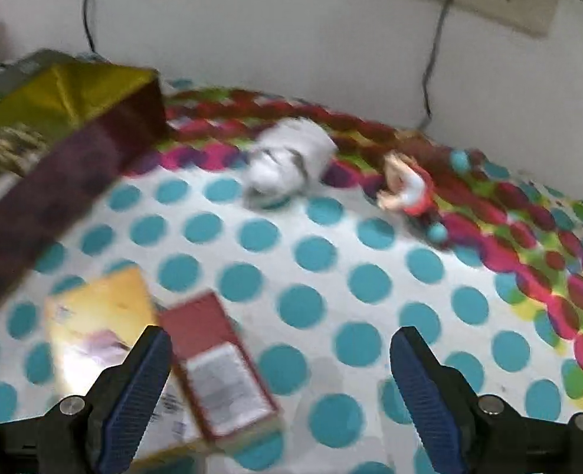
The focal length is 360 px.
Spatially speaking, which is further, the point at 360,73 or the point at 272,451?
the point at 360,73

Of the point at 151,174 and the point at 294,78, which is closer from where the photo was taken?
the point at 151,174

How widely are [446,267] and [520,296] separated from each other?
46 millimetres

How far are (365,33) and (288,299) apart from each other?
0.182m

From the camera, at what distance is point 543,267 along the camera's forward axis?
0.582 feet

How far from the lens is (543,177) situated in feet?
0.786

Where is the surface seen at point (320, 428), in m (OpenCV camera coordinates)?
(0.012, 0.073, 0.125)

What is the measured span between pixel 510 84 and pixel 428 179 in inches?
4.32

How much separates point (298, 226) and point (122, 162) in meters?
0.124

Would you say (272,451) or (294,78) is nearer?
(272,451)

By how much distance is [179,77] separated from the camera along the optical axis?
0.952 feet

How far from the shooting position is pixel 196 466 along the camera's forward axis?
0.113 meters

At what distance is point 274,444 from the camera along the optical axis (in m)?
0.120

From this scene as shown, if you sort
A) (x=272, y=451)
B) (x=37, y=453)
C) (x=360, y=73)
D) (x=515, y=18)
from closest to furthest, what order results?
(x=37, y=453) → (x=272, y=451) → (x=515, y=18) → (x=360, y=73)

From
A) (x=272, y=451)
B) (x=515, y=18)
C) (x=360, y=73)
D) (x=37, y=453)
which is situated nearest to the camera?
(x=37, y=453)

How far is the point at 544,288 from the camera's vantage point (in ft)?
0.551

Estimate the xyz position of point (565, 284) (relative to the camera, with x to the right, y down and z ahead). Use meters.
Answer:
(0.162, 0.028, 0.170)

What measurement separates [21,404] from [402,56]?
300mm

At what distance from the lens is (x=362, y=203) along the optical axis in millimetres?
204

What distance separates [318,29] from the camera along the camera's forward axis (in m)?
0.225

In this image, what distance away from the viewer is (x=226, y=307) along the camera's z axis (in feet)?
0.519

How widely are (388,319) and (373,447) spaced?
0.058 m

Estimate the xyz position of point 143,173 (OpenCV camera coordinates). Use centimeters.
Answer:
(-9.4, -4.1, 21.8)
